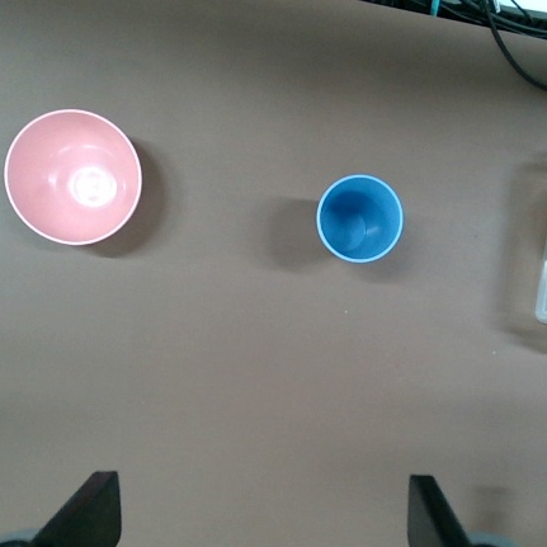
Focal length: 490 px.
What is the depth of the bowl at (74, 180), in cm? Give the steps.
Actual size ≈ 13.8 cm
Edge pixels: (26, 224), (120, 129)
Apparent size = √((120 - 26)² + (224 - 129)²) = 134 px
Depth = focal length × actual size / apparent size = 490 × 13.8 / 134 = 50.5 cm
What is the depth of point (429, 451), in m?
0.597
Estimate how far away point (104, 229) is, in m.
0.521
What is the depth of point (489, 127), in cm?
57.6
